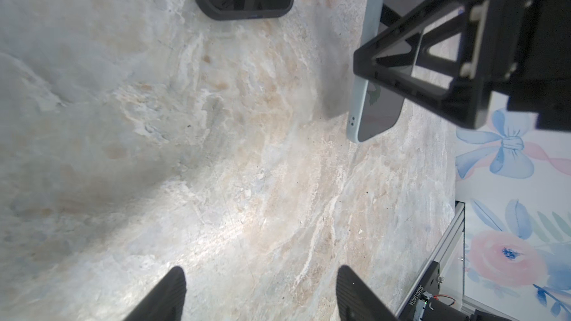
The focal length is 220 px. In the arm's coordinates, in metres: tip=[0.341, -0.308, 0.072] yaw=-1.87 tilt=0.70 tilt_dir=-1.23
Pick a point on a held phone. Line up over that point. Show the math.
Held phone: pixel (378, 109)
Going straight down, the gripper lands at: (207, 229)
Offset right in the image ≈ 0.132 m
Offset up in the image ≈ 0.078 m
Image right, in the arm's axes = (cos(yaw), sin(yaw)) = (cos(-1.87), sin(-1.87)) = (-0.295, -0.956)
Image up, in the arm's axes = (-sin(yaw), cos(yaw)) = (0.956, -0.295)
Move = offset right × image right + offset up × image up = 0.132 × (-0.295, -0.956) + 0.078 × (0.956, -0.295) = (0.036, -0.149) m
Target = tip + move = (0.341, -0.308) + (0.036, -0.149) = (0.377, -0.457) m
Length of the move = √(0.036² + (-0.149)²) = 0.153 m
Lined up before moving (within 0.02 m)? 0.153 ≥ 0.02, so no
